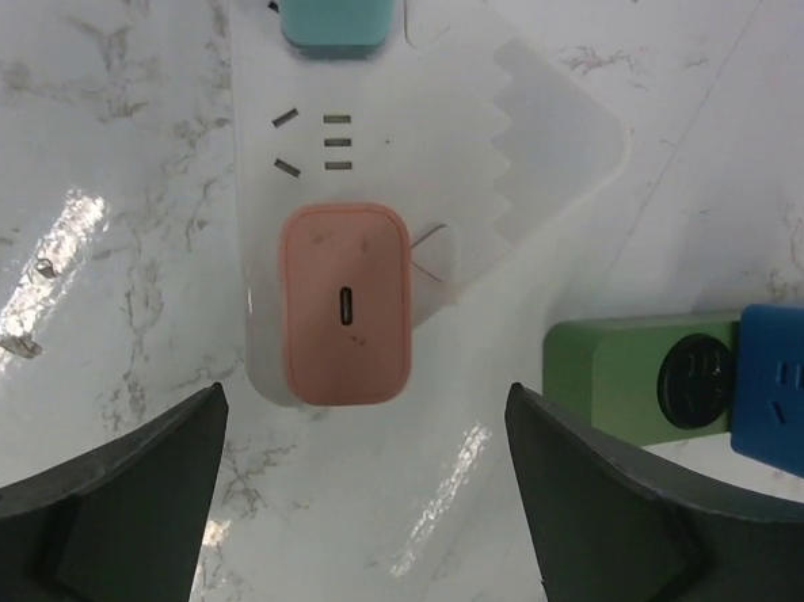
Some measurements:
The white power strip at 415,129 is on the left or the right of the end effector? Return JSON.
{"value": "right"}

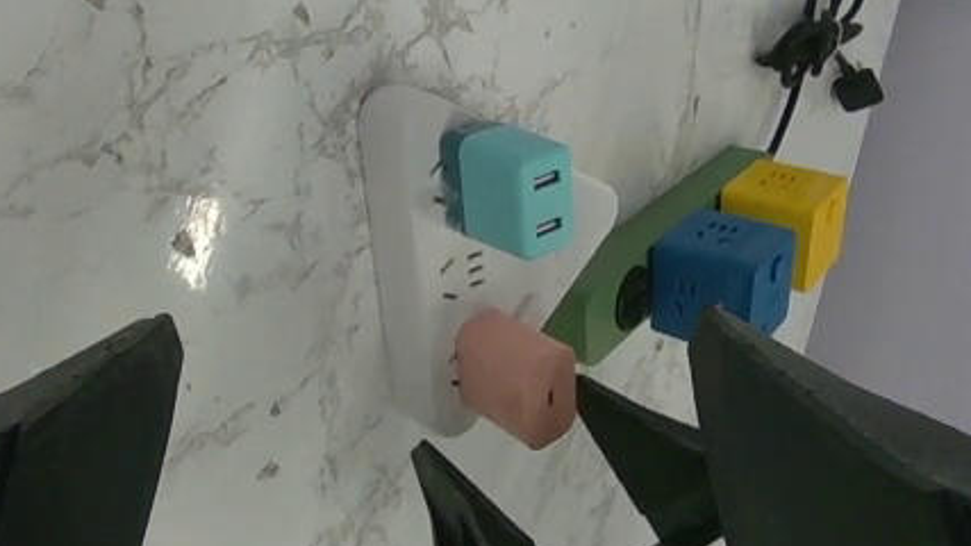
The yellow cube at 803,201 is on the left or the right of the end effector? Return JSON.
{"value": "right"}

